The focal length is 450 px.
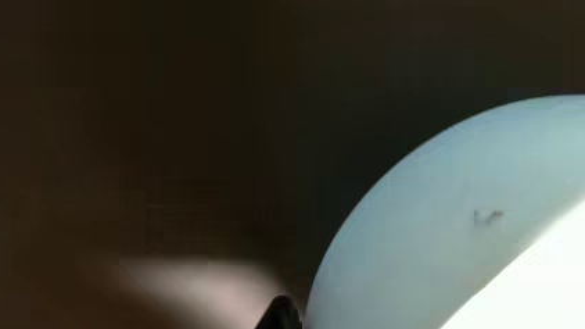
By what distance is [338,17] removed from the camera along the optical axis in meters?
0.090

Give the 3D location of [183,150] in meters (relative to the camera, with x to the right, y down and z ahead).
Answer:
(-0.023, -0.003, 0.095)

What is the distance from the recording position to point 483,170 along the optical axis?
2.94 inches

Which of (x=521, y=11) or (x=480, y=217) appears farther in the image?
(x=521, y=11)

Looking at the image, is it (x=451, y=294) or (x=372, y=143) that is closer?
(x=451, y=294)

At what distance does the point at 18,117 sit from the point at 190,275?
49 mm

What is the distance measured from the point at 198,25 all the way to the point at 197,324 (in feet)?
0.233

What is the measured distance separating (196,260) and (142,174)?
24 millimetres

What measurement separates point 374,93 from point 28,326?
95mm

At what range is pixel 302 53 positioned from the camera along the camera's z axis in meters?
0.092

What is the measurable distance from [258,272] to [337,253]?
0.027 metres

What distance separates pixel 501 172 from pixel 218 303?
0.073m

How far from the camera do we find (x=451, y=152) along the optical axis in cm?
8.5

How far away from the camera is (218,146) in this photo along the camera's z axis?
96 mm

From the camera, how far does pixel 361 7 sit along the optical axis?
0.091 metres

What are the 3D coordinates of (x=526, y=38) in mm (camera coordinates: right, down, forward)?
(53, -28, 99)

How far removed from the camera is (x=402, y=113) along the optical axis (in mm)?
101

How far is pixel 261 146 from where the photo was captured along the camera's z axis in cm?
9.8

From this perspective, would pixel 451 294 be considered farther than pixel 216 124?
No

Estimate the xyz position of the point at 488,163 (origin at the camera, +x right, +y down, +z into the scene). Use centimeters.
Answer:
(3.3, 0.0, 7.5)

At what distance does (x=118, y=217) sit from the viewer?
0.098m
